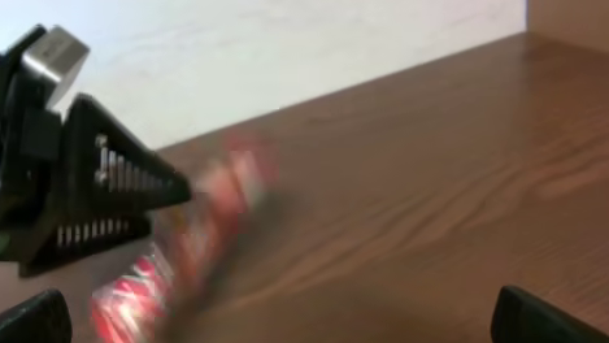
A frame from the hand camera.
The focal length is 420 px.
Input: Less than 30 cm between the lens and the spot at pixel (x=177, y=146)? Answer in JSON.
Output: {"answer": false}
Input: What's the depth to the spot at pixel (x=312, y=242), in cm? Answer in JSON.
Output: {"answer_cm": 36.1}
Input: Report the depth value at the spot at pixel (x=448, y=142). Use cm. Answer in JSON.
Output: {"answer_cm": 44.8}
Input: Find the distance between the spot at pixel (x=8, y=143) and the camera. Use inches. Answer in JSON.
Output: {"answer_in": 6.4}
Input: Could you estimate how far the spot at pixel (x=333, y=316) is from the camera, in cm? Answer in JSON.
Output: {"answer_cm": 29.3}
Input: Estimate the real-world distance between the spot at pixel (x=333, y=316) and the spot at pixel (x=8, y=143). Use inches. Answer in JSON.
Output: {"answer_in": 8.7}
